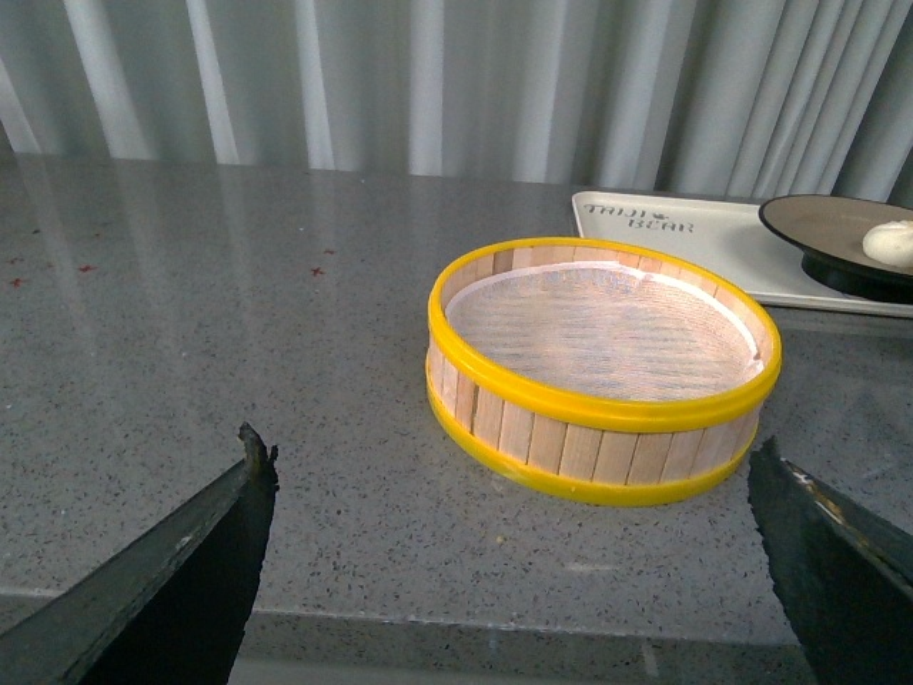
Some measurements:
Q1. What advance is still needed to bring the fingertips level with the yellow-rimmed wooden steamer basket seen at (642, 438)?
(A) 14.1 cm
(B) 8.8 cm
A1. (A)

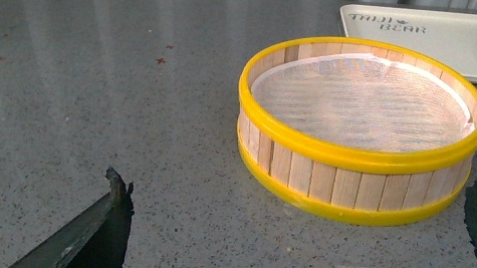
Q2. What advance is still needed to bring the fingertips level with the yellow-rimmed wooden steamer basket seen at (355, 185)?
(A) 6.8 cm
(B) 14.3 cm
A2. (B)

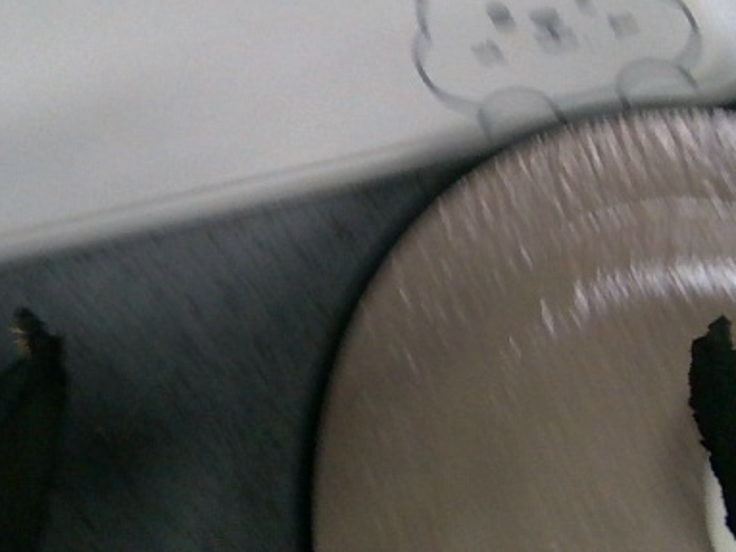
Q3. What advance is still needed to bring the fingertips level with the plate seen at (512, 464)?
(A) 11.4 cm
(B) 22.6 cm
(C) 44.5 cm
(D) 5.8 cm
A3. (D)

